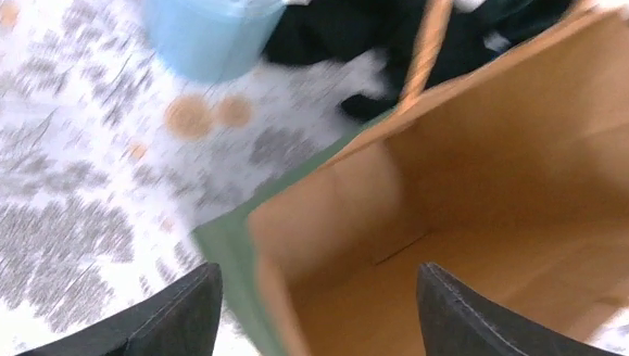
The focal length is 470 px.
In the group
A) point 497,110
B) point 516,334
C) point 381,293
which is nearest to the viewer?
point 516,334

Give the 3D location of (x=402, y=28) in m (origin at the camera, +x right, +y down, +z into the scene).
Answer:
(0.077, -0.130, 0.416)

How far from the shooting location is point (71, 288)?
368mm

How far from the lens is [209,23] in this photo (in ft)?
1.02

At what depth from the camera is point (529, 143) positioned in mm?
295

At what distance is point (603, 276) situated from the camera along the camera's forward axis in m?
0.22

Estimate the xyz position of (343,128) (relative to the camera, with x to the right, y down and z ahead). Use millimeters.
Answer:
(29, -48, 460)

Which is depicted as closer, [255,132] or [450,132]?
[450,132]

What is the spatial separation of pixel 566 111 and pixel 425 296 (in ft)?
0.61

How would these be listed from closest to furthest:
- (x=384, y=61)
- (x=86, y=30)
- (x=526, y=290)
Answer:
(x=526, y=290) → (x=86, y=30) → (x=384, y=61)

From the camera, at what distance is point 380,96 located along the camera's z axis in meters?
0.47

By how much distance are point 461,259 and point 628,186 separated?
0.410ft

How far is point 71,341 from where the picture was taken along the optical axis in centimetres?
8.2

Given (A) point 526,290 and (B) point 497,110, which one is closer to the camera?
(A) point 526,290

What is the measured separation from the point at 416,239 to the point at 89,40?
1.102 feet

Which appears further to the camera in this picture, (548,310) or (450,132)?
(450,132)

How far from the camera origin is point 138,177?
1.296 ft

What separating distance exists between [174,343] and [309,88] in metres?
0.38

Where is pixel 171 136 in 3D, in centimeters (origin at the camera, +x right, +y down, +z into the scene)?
(-12.3, -3.5, 40.8)

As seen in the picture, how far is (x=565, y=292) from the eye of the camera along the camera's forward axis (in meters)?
0.23

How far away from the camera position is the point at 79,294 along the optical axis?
1.211 feet

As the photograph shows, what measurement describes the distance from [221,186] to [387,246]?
0.540 feet

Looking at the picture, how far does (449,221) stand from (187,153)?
23.8 centimetres
